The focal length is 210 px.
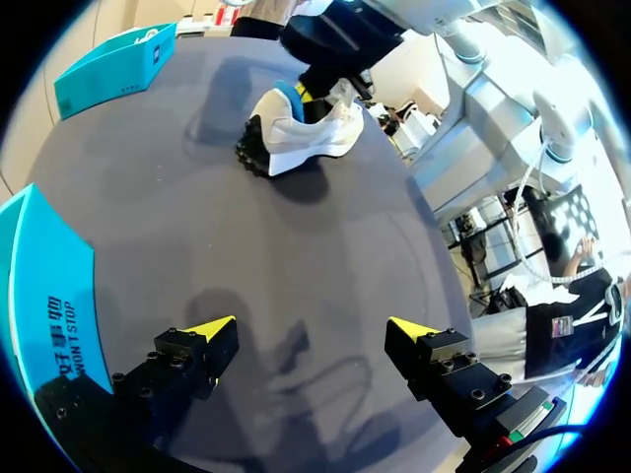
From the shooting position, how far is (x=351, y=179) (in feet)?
1.204

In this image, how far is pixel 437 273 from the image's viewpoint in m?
0.365

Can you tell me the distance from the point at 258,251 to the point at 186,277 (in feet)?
0.302

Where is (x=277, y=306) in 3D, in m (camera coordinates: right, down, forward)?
(-0.041, 0.075, 0.227)

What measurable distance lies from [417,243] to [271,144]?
31.5cm

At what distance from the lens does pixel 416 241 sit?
1.223 feet

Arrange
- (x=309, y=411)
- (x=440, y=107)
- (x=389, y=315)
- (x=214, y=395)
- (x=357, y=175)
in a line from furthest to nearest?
1. (x=440, y=107)
2. (x=357, y=175)
3. (x=389, y=315)
4. (x=309, y=411)
5. (x=214, y=395)

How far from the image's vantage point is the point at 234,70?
40.8 centimetres

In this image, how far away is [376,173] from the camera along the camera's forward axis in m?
0.409

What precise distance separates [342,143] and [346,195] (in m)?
0.106

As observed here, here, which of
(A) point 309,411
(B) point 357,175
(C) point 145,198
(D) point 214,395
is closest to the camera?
(D) point 214,395

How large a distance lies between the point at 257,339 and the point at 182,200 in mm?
194

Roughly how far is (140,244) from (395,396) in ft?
1.315

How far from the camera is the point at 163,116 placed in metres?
0.263

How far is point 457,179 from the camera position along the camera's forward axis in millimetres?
618

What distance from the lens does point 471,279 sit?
1.808m

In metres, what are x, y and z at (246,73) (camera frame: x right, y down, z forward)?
(-0.186, -0.468, 0.420)

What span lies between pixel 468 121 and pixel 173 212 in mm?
877

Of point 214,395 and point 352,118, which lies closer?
point 214,395

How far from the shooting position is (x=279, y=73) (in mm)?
480

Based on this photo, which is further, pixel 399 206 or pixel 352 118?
pixel 399 206

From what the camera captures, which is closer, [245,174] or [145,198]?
[145,198]

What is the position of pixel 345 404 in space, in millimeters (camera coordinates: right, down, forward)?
(40, 207, 202)
